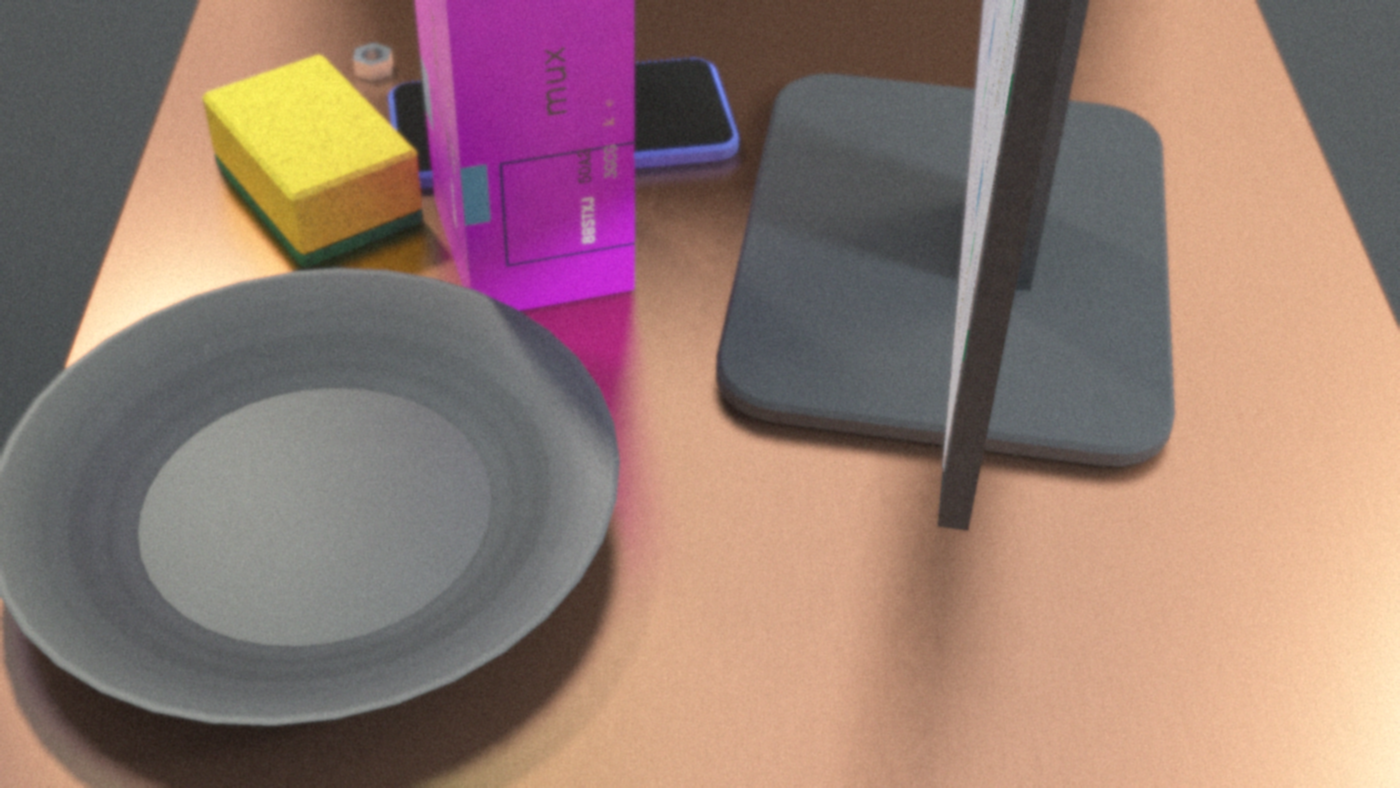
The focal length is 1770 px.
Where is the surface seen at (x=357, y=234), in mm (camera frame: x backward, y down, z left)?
(-712, -64, 138)

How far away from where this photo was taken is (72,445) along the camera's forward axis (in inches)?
24.01

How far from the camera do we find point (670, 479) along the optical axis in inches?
24.70

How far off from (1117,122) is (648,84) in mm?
207

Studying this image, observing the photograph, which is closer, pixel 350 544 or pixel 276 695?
pixel 276 695

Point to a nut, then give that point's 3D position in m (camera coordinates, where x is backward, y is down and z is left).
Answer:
[373, 61], at (-0.797, -0.150, 0.147)

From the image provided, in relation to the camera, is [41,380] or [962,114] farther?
[41,380]

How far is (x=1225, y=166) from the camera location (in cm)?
77.0

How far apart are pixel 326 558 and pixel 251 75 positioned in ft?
0.985

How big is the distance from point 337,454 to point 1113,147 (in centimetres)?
35.8

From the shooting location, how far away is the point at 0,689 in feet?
1.821

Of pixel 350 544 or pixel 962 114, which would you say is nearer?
pixel 350 544

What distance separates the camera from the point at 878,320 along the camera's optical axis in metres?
0.676

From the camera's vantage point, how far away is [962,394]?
41.9 centimetres

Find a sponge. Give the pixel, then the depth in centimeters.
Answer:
[314,159], 69.8 centimeters

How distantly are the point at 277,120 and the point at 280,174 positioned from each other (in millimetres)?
37

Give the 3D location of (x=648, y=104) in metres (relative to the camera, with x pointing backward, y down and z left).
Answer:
(-0.779, -0.128, 0.023)

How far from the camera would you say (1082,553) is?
0.607 metres

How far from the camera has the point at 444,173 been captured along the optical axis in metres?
0.686
